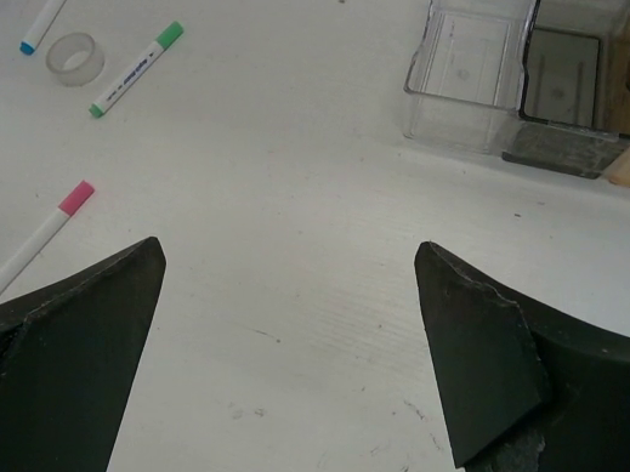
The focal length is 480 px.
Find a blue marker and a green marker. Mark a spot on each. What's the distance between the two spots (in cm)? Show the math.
Blue marker: at (50, 10), depth ≈ 49.6 cm
Green marker: at (175, 30), depth ≈ 46.7 cm
Difference across the image ≈ 14.5 cm
Depth difference = 49.6 - 46.7 = 2.9 cm
Distance = sqrt(difference across the image^2 + depth difference^2) = sqrt(14.5^2 + 2.9^2) = 14.8 cm
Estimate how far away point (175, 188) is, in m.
0.400
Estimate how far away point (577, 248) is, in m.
0.344
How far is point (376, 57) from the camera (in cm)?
43.6
